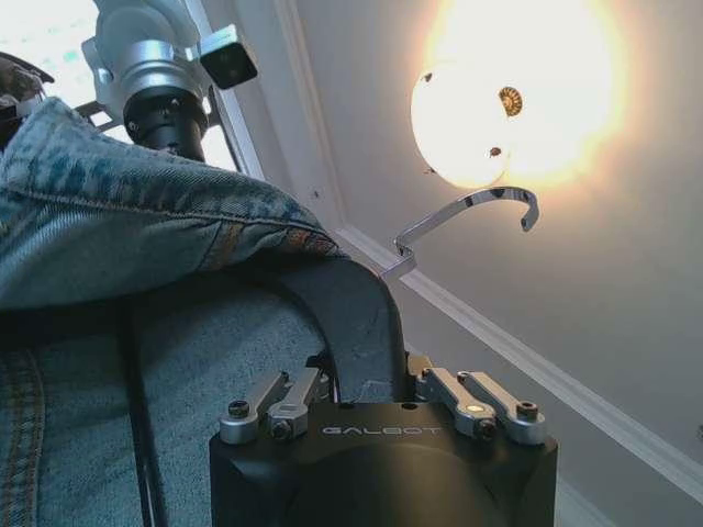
What is the depth value of the surface at (154, 114)? Depth: 352 mm.
What is the depth value of the surface at (104, 62)? Depth: 395 mm.
What is the depth value of the surface at (122, 46)? Depth: 383 mm.
What is the depth value of the surface at (182, 91)? Depth: 364 mm.
What is the depth value of the surface at (153, 34)? Depth: 383 mm.
Compute the norm of the vector from the surface at (154, 114) to the surface at (153, 34). 91 mm or so.
dist the surface at (182, 91) to the surface at (104, 62)? It comes to 99 mm.
